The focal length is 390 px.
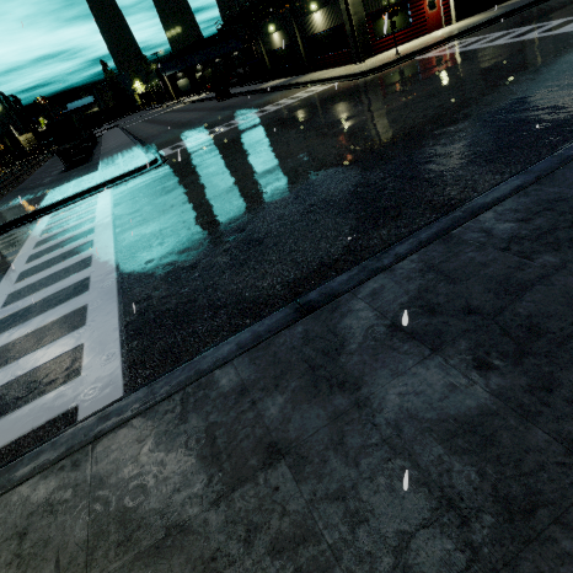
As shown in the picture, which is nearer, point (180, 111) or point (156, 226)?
point (156, 226)

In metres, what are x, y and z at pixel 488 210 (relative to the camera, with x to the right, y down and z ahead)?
(2.38, -0.90, 4.47)

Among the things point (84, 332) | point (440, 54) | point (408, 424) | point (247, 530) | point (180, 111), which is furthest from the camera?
point (180, 111)

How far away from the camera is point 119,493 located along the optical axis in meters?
3.04

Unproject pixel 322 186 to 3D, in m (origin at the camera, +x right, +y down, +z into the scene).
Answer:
(0.75, -2.07, 7.94)

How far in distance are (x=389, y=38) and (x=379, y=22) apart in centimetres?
117

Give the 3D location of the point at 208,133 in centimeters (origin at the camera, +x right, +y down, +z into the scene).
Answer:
(-427, -847, 2142)

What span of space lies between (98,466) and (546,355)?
3513 mm

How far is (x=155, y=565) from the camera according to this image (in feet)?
8.22

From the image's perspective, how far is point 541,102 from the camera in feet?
25.2

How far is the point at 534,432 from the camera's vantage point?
90.8 inches

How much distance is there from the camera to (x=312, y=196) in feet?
25.1

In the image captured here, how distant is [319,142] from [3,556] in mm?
10718

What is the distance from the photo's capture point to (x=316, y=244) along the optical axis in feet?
19.3

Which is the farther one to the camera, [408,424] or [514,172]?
[514,172]

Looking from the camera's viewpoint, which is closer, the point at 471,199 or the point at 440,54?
the point at 471,199

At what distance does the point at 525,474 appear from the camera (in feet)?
7.05

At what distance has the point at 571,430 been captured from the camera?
2.24 m

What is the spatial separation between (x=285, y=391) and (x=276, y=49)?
3870 cm

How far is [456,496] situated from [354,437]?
28.2 inches

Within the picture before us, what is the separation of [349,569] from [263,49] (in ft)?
139

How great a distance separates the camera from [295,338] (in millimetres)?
3791

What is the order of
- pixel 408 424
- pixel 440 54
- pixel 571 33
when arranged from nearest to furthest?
1. pixel 408 424
2. pixel 571 33
3. pixel 440 54
